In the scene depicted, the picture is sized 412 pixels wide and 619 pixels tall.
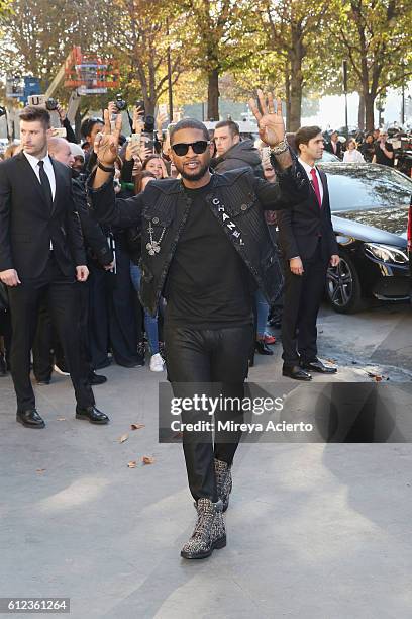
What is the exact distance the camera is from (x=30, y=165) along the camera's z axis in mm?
6492

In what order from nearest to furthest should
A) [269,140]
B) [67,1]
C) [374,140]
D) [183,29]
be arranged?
[269,140] < [374,140] < [183,29] < [67,1]

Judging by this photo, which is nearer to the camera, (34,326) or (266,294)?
(266,294)

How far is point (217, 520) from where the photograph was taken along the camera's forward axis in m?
4.61

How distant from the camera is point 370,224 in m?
10.5

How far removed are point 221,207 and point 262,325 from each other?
403 cm

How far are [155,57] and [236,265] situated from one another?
4077 centimetres

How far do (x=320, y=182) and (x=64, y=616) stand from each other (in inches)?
184

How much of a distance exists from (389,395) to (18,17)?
47.6 metres

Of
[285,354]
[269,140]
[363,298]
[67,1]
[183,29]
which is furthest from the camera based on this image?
[67,1]

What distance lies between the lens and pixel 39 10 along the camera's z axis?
49594 mm

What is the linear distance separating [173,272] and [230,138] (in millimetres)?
3962

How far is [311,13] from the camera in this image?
3353 cm

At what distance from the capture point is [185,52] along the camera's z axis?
122 feet

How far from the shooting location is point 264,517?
16.4 ft

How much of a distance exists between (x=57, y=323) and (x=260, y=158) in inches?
96.7

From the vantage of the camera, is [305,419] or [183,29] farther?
[183,29]

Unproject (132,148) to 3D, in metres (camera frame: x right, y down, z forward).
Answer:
(-0.35, -0.78, 4.72)

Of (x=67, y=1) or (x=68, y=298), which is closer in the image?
(x=68, y=298)

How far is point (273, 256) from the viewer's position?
472 centimetres

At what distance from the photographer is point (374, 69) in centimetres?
3744

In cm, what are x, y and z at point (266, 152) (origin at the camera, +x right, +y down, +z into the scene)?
(30, -77, 479)

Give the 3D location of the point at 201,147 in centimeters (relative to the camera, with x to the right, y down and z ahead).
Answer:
(-2, -75, 448)
